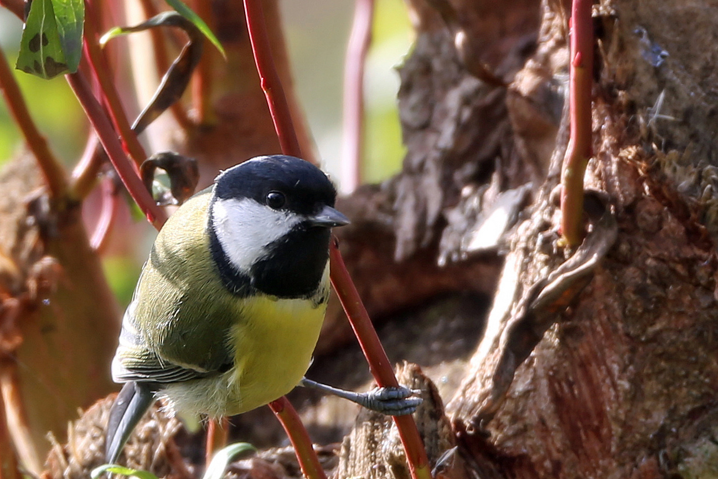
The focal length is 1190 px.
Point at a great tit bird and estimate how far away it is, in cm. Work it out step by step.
Pixel: (233, 300)
Edge pixels: (116, 459), (318, 169)
Apparent span = √((318 - 116)² + (459 - 169)²) = 353 px
True span ≈ 9.2 cm
Depth = focal length · true span / apparent span = 1190 · 9.2 / 353 = 31.0 cm
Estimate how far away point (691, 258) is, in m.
0.303
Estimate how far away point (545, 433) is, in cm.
30.6
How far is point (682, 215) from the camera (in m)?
0.303
